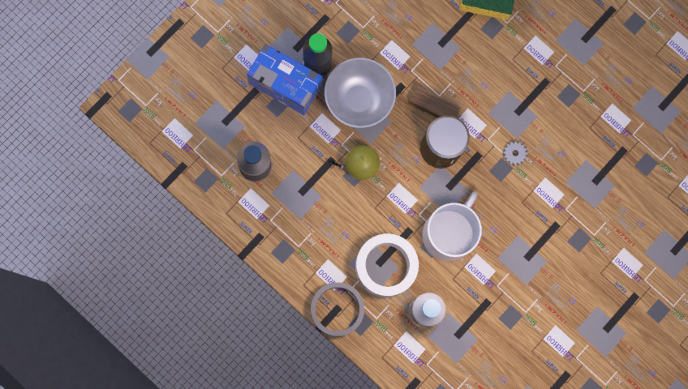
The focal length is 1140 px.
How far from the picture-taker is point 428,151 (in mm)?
1945

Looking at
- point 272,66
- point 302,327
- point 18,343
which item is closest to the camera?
point 18,343

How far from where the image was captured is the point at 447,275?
1.997 m

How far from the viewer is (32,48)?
9.678ft

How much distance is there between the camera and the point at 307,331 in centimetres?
286.8

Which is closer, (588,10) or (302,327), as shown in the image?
(588,10)

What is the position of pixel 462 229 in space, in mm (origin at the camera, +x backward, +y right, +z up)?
(-2006, 208, -62)

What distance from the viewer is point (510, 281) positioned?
1.999 metres

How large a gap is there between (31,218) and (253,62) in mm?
1153

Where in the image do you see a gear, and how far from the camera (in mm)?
[518,150], 2017 mm

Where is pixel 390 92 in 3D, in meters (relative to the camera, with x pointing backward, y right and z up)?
(-2.010, 0.083, 0.180)

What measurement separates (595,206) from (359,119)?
17.65 inches

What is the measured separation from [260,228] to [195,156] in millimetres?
173

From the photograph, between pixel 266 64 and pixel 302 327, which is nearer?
pixel 266 64

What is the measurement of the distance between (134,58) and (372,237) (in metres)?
0.533

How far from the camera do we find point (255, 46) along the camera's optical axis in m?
2.045

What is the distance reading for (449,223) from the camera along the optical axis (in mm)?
2007

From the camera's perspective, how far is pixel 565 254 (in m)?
2.010
